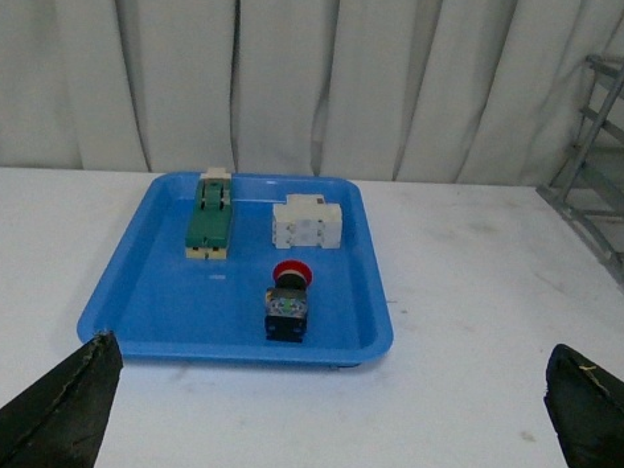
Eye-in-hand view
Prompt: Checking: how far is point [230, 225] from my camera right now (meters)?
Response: Along the camera's viewing axis, point [230, 225] is 0.584 metres out.

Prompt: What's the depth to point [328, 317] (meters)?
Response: The z-distance from the camera to point [328, 317] is 0.497 metres.

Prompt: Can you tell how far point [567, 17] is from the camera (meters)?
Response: Point [567, 17] sits 0.614 metres from the camera.

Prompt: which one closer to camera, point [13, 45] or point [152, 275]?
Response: In this photo, of point [13, 45] and point [152, 275], the one closer to the camera is point [152, 275].

